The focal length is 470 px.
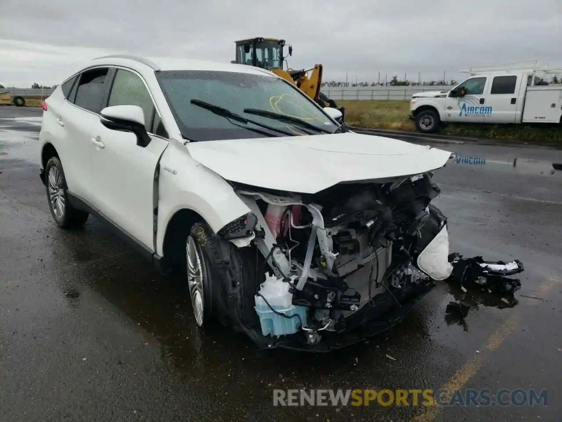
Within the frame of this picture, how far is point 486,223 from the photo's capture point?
19.7ft

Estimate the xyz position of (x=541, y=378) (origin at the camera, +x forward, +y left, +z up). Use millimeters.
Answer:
(2916, -1633, -1050)

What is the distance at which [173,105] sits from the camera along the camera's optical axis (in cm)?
362

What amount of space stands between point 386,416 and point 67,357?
210 cm

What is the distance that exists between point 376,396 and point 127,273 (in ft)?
8.75

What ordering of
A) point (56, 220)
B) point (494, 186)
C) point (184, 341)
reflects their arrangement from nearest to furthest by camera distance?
point (184, 341) < point (56, 220) < point (494, 186)

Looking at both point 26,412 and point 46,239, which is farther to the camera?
point 46,239

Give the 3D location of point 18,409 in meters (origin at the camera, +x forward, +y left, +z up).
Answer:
(2.63, 1.48, -1.12)

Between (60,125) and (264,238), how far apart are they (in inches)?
133

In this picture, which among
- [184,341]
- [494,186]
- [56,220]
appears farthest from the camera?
[494,186]

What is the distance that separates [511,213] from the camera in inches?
254

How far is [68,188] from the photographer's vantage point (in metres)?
5.03

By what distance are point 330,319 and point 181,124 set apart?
5.90 feet

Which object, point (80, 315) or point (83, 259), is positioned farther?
point (83, 259)

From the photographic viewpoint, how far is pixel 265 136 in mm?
3684

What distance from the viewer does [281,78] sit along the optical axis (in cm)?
498

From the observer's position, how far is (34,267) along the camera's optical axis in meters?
4.56

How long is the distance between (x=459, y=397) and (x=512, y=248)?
9.40ft

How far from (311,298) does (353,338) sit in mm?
435

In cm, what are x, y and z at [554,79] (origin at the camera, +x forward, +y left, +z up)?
(1677, -987, 472)

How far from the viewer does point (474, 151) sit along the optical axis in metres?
12.9

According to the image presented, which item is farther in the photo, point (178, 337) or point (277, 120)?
point (277, 120)

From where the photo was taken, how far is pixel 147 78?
12.7ft
